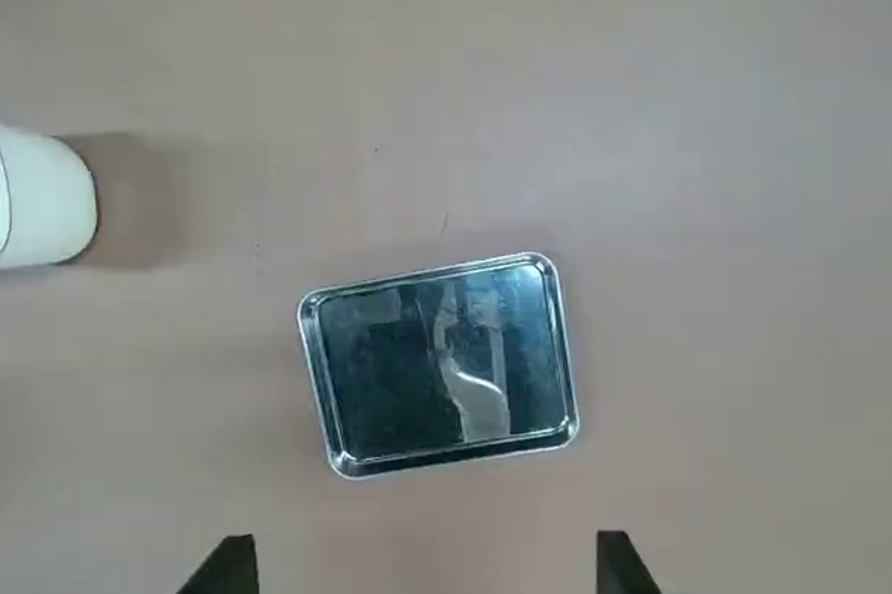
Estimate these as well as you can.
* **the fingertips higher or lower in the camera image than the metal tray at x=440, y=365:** lower
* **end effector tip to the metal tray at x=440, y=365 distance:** 17.5 inches
